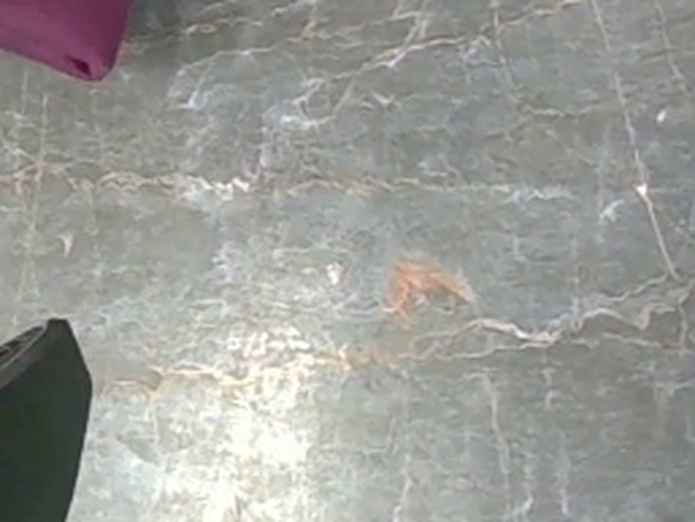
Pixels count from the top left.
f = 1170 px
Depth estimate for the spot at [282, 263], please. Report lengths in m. roughly 0.279 meters
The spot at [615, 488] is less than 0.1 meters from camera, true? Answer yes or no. no
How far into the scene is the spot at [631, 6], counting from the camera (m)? roughly 0.257 meters
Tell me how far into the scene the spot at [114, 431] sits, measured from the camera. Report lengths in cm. roughly 28.9 centimeters
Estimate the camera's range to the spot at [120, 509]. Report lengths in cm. roughly 28.6 centimeters
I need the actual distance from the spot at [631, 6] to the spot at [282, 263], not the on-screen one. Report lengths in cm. roughly 10.0 centimeters
